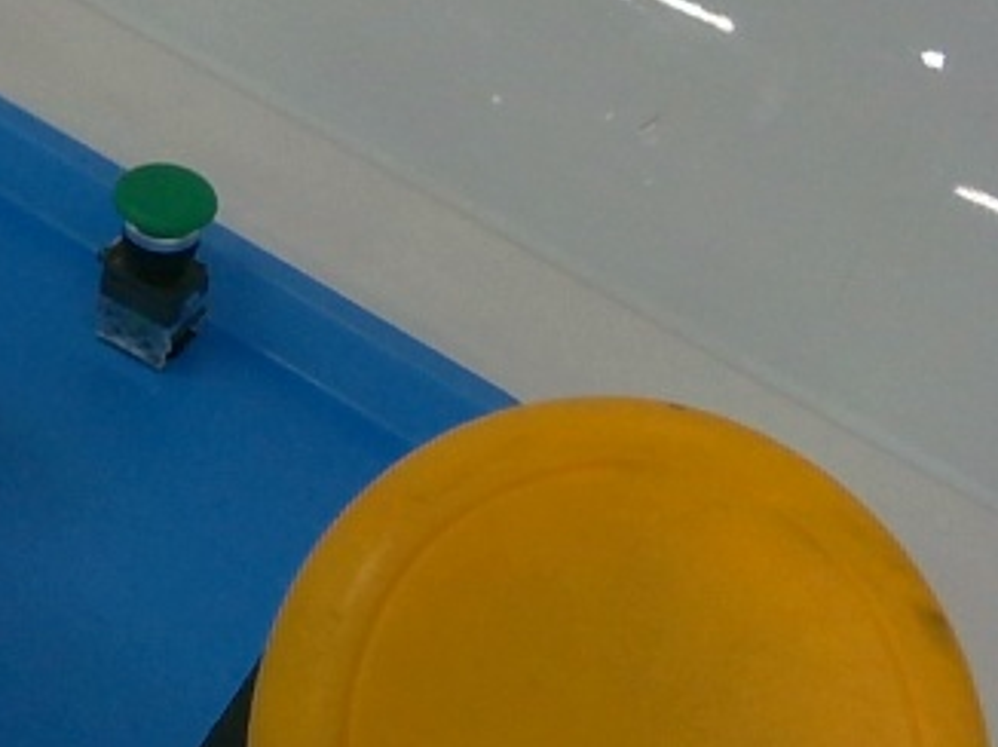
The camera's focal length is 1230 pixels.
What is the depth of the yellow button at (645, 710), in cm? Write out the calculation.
Physical size ~ 3.9 cm
Edge pixels: (252, 710), (981, 710)
Size in the image = 981 - 252 = 729 px
Distance from the camera = focal length * physical size / size in the image = 1230 * 3.9 / 729 = 6.6 cm
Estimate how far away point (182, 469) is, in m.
0.450
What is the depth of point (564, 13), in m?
0.590
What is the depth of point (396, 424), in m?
0.488
